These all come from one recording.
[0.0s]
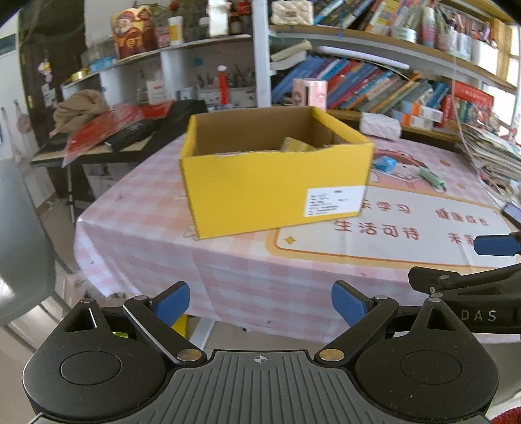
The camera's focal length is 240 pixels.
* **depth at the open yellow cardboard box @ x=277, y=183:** 28.2cm
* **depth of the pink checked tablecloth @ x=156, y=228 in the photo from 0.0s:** 33.8cm
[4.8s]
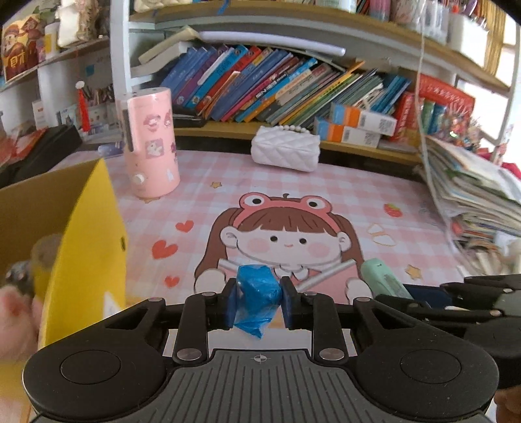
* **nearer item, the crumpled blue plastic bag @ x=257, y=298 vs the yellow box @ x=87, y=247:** The crumpled blue plastic bag
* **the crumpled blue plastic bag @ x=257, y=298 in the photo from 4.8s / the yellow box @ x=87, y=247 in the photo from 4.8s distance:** 13.4cm
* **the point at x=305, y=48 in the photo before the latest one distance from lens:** 62.7cm
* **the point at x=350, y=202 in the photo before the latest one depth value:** 32.6cm
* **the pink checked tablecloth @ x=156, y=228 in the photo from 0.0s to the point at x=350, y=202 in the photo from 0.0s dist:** 28.4cm
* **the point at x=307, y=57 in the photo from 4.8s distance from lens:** 42.7cm
